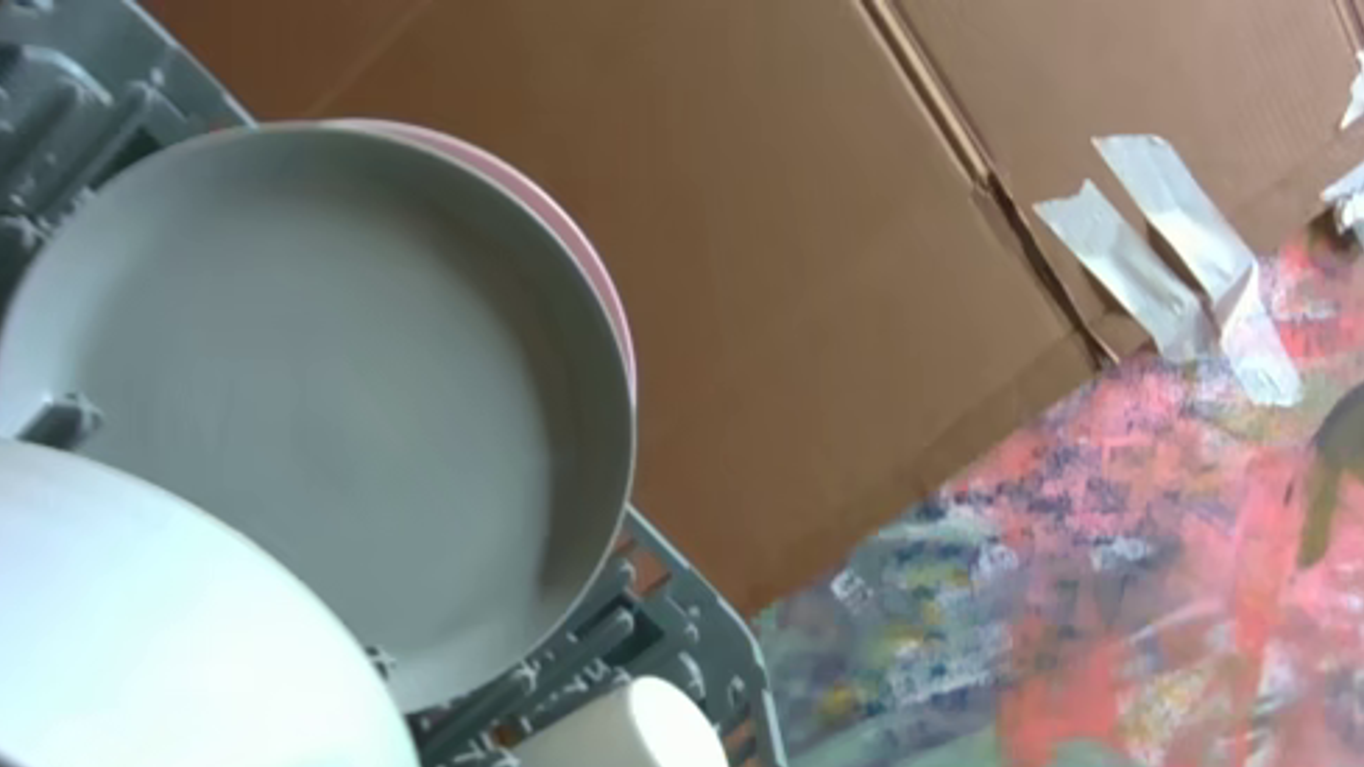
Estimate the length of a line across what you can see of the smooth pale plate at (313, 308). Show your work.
True size ≈ 18.0 cm
Edges: (92, 204), (606, 553)
Size in pixels = √((606 − 92)² + (553 − 204)²) = 621 px
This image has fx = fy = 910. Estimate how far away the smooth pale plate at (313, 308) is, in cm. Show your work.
Depth = focal length × true size ÷ size in pixels = 910 × 18.0 ÷ 621 = 26.4 cm
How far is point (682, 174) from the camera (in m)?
0.746
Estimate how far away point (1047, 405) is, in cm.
85.8
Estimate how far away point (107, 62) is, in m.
0.424
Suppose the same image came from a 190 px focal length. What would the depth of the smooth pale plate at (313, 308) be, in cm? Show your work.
Depth = focal length × true size ÷ size in pixels = 190 × 18.0 ÷ 621 = 5.5 cm
